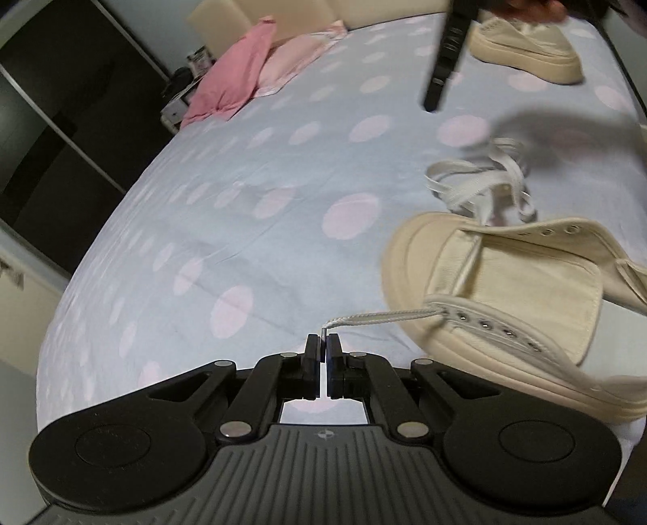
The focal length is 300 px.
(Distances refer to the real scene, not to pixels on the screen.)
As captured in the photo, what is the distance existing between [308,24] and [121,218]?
3.624ft

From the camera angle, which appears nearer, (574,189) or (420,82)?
(574,189)

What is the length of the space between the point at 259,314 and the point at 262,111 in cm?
66.6

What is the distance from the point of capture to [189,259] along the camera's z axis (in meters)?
0.476

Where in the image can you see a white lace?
[383,317]

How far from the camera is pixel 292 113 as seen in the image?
24.55 inches

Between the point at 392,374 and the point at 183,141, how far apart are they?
1.345m

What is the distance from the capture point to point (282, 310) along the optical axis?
0.311m

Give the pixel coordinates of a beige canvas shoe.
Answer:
(513, 290)

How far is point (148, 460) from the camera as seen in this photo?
0.144ft

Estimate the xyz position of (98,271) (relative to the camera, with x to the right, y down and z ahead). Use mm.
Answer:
(-775, 4, 819)

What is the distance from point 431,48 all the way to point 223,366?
72.8 cm

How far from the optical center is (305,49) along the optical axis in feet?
2.810

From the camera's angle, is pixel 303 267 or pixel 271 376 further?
pixel 303 267

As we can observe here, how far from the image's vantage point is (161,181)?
3.034 feet

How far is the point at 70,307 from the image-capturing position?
860 millimetres

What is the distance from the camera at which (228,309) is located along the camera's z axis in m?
0.355

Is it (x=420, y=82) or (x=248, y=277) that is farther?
(x=420, y=82)

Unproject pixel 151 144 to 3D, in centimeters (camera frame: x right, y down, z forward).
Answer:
(-137.1, -99.5, 195.1)
